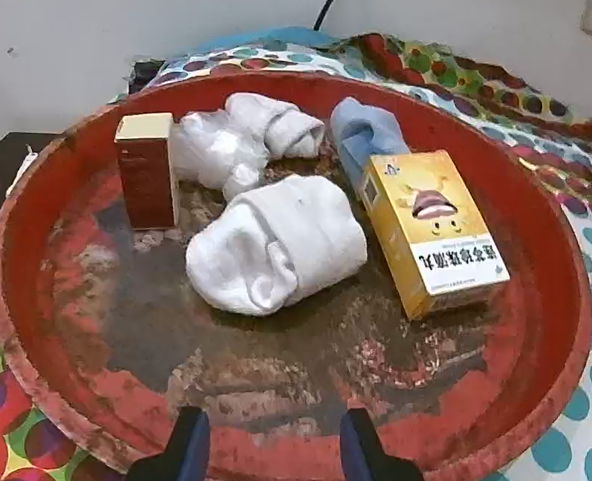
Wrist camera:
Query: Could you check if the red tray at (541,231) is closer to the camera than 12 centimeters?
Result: No
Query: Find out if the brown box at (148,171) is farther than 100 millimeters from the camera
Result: Yes
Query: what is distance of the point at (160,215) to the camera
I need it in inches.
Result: 9.9
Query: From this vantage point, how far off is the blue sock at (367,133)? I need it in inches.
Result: 10.6
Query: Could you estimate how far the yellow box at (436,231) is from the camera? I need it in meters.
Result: 0.220
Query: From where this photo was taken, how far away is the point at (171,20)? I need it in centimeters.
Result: 49.3
